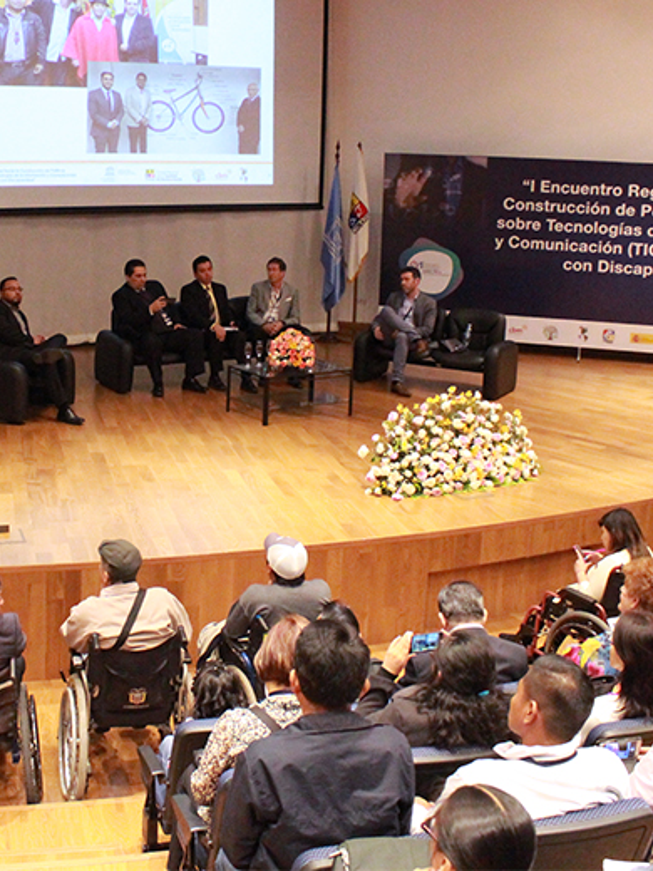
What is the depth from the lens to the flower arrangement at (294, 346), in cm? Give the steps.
Edges: (267, 349), (315, 349)
True size parallel to the image plane ≈ 32.9 cm
Size in pixels = 315 − 267 = 48 px
Focal length ≈ 1360 px
Distance = focal length × true size / size in pixels = 1360 × 32.9 / 48 = 932.2 cm
